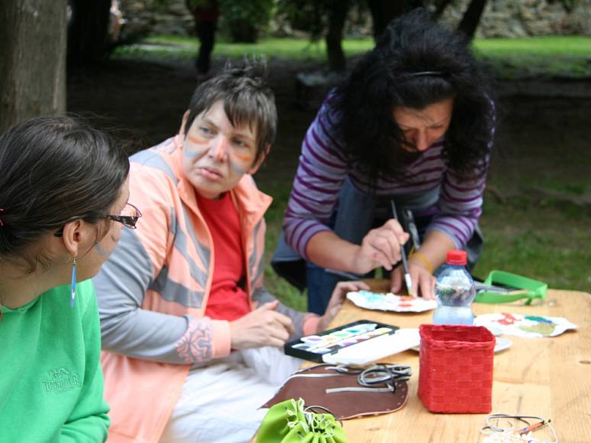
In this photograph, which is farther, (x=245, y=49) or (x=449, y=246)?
(x=245, y=49)

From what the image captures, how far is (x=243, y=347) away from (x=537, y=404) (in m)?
0.75

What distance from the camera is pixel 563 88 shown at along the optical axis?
1310 centimetres

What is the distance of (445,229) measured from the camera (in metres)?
2.99

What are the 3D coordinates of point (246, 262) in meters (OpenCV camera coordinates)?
(-0.14, 0.12, 2.57)

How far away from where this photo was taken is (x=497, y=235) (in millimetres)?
6419

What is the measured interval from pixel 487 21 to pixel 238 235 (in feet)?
74.1

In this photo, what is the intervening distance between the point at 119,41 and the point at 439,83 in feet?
46.8

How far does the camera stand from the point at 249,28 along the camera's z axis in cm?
2165

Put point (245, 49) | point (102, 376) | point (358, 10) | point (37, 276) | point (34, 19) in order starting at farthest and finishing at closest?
1. point (245, 49)
2. point (358, 10)
3. point (34, 19)
4. point (102, 376)
5. point (37, 276)

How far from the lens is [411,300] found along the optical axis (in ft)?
8.48

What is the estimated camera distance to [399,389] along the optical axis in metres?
1.88

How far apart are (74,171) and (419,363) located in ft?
2.71

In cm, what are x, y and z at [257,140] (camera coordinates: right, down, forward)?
(-10, -22, 245)

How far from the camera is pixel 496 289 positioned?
2.69 metres

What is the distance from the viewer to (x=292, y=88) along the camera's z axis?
1284 centimetres

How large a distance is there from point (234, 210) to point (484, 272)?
3272mm

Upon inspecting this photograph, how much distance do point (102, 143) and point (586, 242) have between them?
517cm

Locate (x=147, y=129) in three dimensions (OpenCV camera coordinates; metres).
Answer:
(-1.58, -0.98, 9.44)

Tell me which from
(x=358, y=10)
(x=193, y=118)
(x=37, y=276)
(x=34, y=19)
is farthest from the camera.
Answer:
(x=358, y=10)

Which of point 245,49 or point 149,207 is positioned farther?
point 245,49

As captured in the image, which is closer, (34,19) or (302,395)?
(302,395)

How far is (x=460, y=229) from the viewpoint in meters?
3.02
